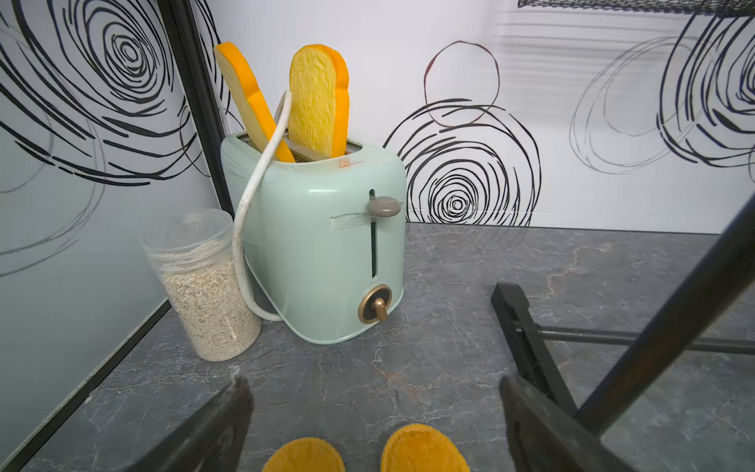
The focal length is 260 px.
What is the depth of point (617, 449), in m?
0.198
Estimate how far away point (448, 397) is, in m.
0.228
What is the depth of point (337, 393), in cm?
22.9
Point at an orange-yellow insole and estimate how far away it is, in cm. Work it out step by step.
Position in the image: (418, 449)
Edge pixels: (384, 448), (455, 448)
Apparent size = 455 - 384 = 71 px
Real size ≈ 5.2 cm
Depth = focal length * real size / apparent size = 260 * 5.2 / 71 = 19.0 cm
